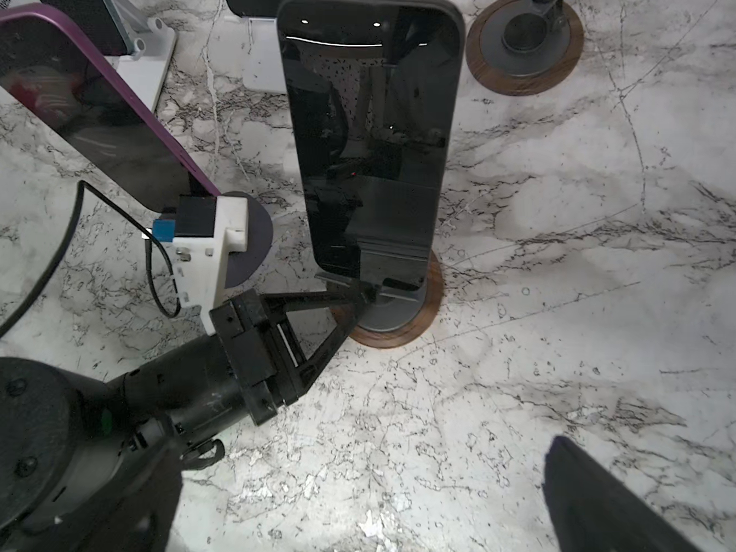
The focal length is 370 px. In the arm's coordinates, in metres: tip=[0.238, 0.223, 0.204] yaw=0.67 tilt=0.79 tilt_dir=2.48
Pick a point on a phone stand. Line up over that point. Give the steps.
Phone stand: pixel (525, 35)
Going straight down, the gripper lands at: (423, 408)
Gap right in the image ≈ 0.101 m
Gap up in the image ≈ 0.279 m
Image right, in the arm's axes = (cos(yaw), sin(yaw)) = (cos(0.67), sin(0.67)) = (0.784, 0.621)
Image up, in the arm's axes = (-sin(yaw), cos(yaw)) = (-0.621, 0.784)
Move = gap right · image right + gap up · image up = 0.101 · (0.784, 0.621) + 0.279 · (-0.621, 0.784) = (-0.094, 0.281) m
Goal = tip + move = (0.238, 0.223) + (-0.094, 0.281) = (0.144, 0.504) m
Distance to move = √((-0.094)² + 0.281²) = 0.296 m
Lined up before moving (within 0.02 m)? 0.296 ≥ 0.02, so no
